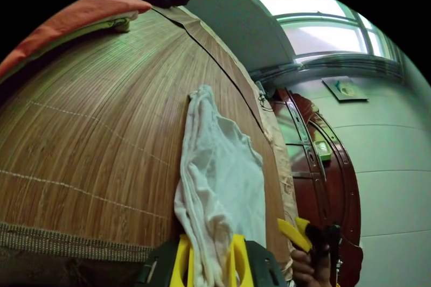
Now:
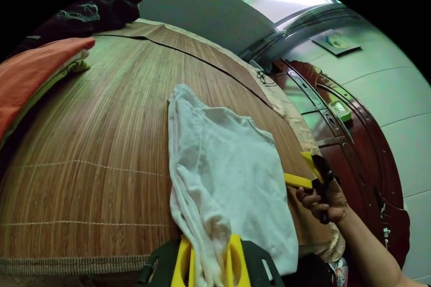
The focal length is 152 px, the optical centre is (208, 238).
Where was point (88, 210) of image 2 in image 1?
[93, 180]
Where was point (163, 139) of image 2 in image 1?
[178, 131]
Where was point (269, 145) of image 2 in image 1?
[257, 166]
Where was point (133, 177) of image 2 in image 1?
[146, 160]
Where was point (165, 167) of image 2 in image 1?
[175, 160]
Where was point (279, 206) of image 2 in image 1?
[257, 223]
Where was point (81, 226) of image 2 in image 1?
[81, 196]
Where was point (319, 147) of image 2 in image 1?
[293, 178]
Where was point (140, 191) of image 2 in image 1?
[150, 176]
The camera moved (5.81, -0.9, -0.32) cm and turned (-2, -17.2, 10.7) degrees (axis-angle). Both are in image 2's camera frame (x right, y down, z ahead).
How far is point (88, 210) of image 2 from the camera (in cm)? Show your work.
Match in image 1: (93, 180)
Lens distortion: too large to triangulate
Estimated depth ~ 13.7 cm
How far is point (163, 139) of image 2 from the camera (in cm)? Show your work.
Match in image 1: (178, 131)
Lens distortion: too large to triangulate
Estimated depth ~ 21.8 cm
